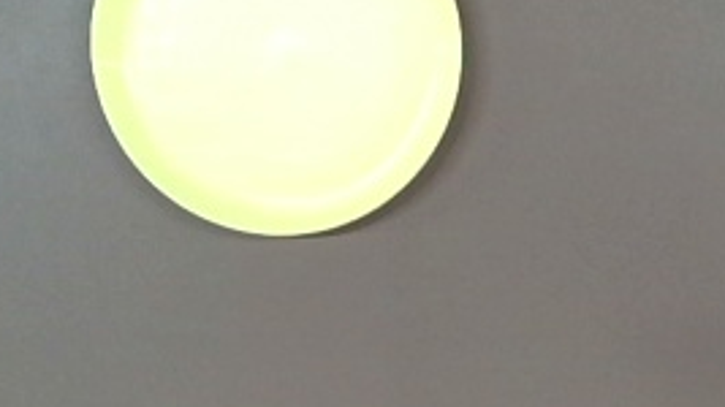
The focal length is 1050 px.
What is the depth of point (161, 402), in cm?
56.7
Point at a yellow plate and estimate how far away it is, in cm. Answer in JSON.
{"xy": [278, 47], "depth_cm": 53.0}
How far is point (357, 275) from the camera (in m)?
0.556
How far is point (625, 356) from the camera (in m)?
0.563
